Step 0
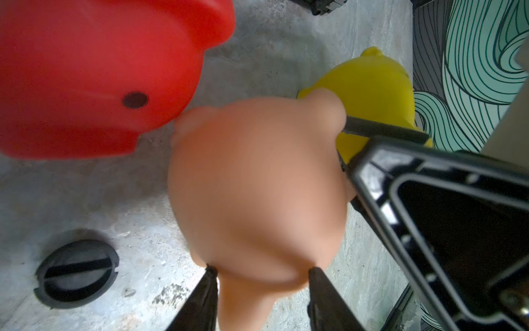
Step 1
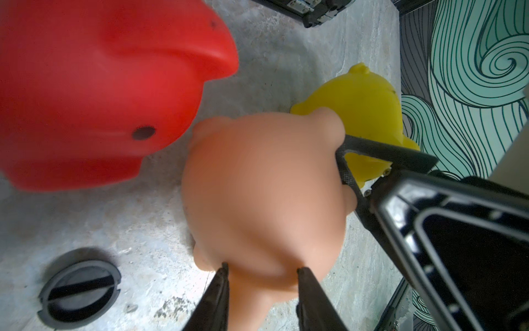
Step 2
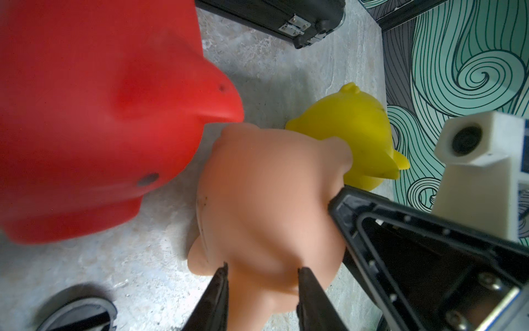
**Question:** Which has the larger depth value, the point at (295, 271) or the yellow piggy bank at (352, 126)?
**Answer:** The yellow piggy bank at (352, 126).

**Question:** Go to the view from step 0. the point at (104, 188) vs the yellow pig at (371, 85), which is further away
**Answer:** The yellow pig at (371, 85) is the more distant one.

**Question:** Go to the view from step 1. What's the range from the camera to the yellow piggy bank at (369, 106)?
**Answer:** About 17.4 cm from the camera.

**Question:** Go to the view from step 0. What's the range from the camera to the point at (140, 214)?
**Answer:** Its depth is about 12.9 cm.

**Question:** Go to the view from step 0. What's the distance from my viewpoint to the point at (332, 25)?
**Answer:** Maybe 26.0 cm.

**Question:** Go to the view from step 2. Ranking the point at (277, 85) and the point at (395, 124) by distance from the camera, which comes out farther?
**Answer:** The farther one is the point at (395, 124).

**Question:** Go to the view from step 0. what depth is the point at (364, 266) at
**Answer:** I'd say 34.4 cm.

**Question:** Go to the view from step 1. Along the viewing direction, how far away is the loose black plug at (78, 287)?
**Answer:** It's about 10.8 cm away.

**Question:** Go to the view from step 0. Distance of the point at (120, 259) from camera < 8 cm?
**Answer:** Nope

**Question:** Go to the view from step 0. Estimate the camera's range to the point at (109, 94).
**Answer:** The camera is 6.7 cm from the point at (109, 94).

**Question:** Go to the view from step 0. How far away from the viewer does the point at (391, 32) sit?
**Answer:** Somewhere near 39.8 cm.

